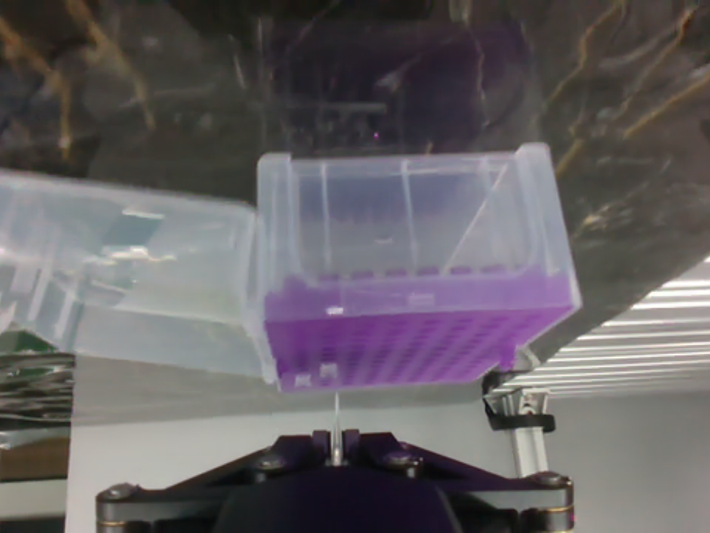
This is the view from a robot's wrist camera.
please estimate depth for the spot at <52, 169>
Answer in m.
0.172 m
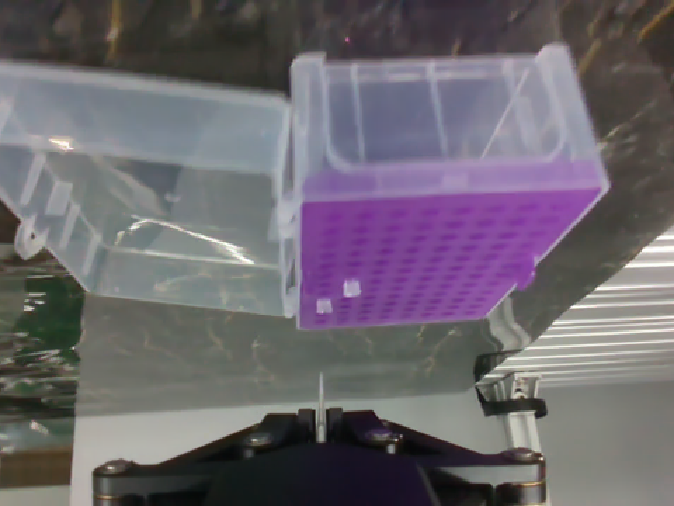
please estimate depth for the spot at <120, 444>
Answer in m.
0.738 m
